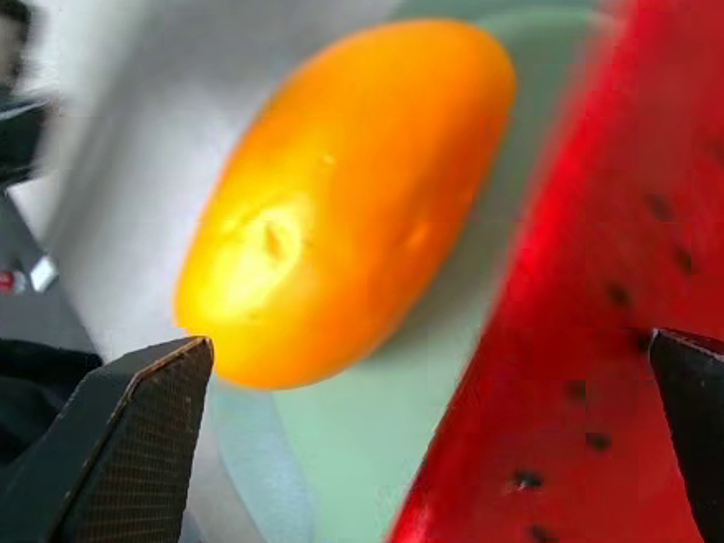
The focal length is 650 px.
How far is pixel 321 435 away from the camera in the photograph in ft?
0.629

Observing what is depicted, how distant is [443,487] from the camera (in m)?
0.088

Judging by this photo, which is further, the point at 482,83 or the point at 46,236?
the point at 46,236

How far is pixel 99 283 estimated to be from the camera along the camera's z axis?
0.918ft

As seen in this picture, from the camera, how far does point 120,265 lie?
0.892 feet

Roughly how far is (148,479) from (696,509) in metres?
0.070

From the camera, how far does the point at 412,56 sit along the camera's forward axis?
0.140 meters

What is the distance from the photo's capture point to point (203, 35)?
0.848 ft

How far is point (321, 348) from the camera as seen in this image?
153 mm

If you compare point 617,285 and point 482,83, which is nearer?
point 617,285

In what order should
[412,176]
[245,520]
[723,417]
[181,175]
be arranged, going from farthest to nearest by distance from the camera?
[181,175] > [245,520] > [412,176] > [723,417]

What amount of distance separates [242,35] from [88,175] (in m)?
0.102

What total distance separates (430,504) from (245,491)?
0.447 ft

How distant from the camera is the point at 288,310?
14.8cm

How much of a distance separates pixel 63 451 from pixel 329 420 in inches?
5.13

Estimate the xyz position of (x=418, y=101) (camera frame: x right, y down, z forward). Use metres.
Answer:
(0.012, -0.036, 0.139)

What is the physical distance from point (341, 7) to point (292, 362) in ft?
0.415

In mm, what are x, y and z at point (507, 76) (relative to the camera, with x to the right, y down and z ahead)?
(33, -45, 150)

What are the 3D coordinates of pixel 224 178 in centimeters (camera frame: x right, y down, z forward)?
(-3.4, -2.3, 16.3)

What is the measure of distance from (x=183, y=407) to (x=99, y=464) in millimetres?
26

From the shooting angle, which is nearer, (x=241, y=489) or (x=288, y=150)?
(x=288, y=150)

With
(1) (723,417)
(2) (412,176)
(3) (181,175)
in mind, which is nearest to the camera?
(1) (723,417)

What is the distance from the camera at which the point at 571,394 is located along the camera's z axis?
9.2 cm
